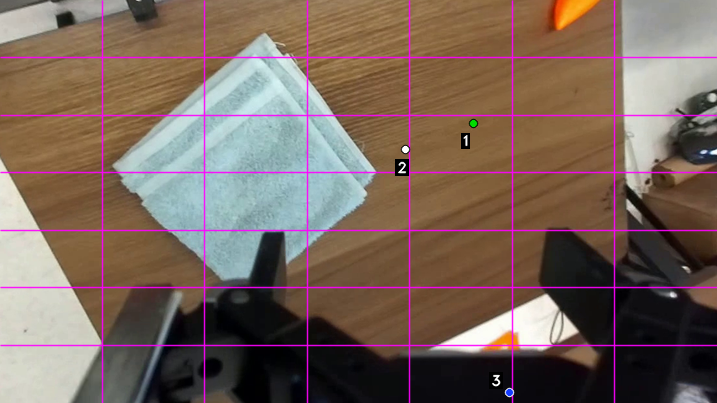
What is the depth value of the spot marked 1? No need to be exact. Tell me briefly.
The camera is 50 cm from the spot marked 1.

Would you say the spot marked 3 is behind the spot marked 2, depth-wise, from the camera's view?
nope

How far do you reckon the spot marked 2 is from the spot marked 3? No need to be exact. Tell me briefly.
It comes to 41 cm.

